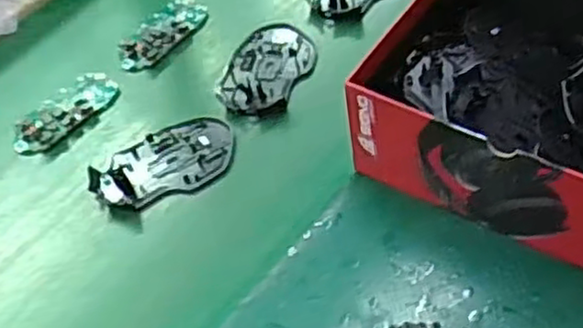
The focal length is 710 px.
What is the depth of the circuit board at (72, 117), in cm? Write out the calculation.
Edge pixels: (14, 150), (111, 79)
True span ≈ 10.4 cm
Span in pixels = sqrt((111 - 14)^2 + (150 - 79)^2) = 120 px
Depth = focal length * true span / span in pixels = 710 * 10.4 / 120 = 61.5 cm
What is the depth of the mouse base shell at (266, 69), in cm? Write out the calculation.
Edge pixels: (298, 29), (231, 114)
True span ≈ 9.6 cm
Span in pixels = sqrt((298 - 231)^2 + (114 - 29)^2) = 108 px
Depth = focal length * true span / span in pixels = 710 * 9.6 / 108 = 63.1 cm
